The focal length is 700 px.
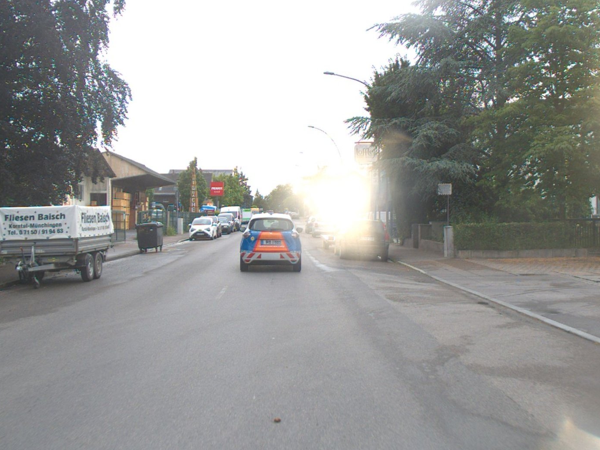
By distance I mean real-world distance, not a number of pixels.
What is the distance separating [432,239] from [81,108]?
15417 mm

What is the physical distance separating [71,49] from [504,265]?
14986 mm

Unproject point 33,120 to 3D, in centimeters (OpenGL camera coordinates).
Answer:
(-895, 333, -2340)

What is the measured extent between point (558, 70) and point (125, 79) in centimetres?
1580

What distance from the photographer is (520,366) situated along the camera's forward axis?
24.5 ft

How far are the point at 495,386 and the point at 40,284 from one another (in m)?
12.1

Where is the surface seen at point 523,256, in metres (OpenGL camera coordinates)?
(7.78, -1.06, -24.37)

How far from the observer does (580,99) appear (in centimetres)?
2379

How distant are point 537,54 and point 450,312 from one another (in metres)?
16.3

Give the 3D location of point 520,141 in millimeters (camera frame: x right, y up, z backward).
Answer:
(8297, 2995, -26313)

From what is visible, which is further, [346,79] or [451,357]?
[346,79]

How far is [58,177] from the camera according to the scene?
23.4 meters

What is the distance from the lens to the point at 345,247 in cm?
2541

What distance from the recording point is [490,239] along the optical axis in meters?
24.4

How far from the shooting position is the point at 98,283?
1724 centimetres

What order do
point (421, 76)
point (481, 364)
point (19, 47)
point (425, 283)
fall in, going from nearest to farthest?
1. point (481, 364)
2. point (425, 283)
3. point (19, 47)
4. point (421, 76)

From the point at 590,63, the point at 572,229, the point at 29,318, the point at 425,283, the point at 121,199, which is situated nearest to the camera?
the point at 29,318

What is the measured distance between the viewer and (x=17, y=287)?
16.7 metres

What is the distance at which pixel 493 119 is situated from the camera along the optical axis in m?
25.6

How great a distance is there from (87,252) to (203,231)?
1200 inches

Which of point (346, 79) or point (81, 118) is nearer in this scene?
point (81, 118)

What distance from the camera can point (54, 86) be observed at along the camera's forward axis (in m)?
22.7

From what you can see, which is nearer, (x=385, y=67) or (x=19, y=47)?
(x=19, y=47)
